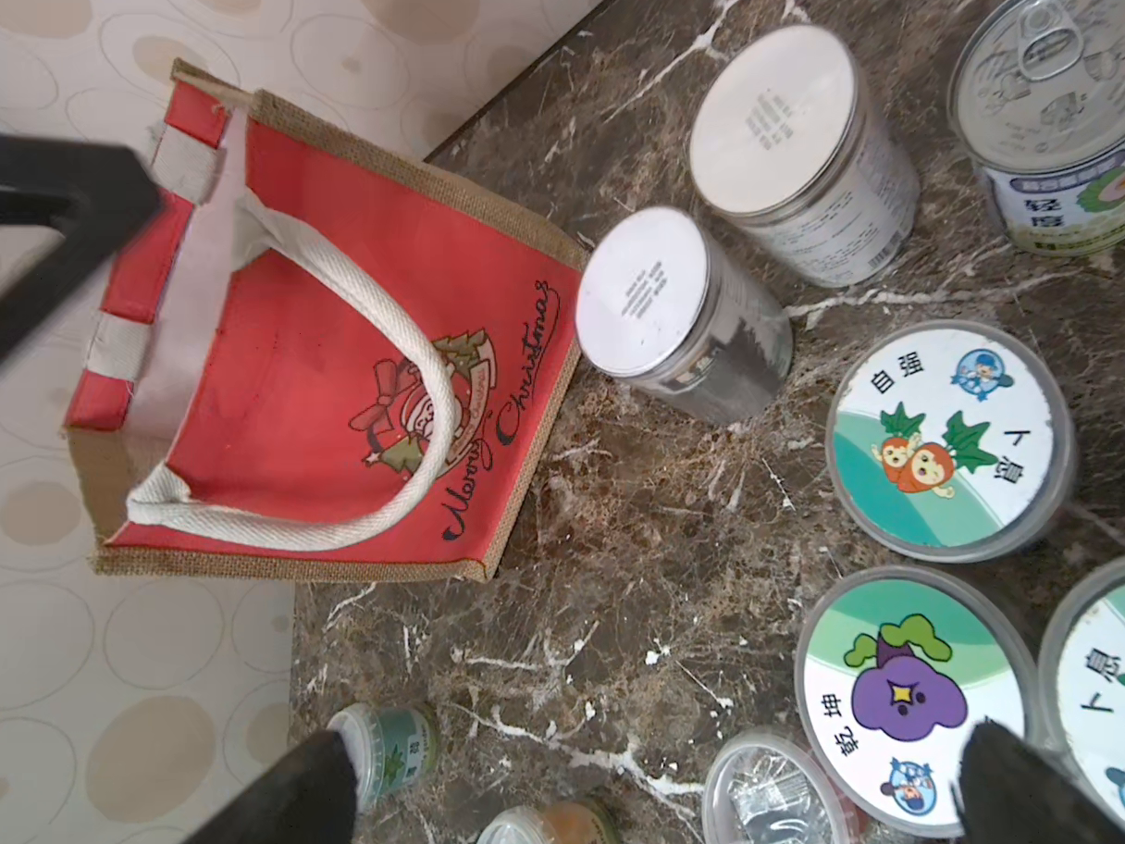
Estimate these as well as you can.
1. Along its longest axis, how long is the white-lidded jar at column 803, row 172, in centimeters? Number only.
12.2
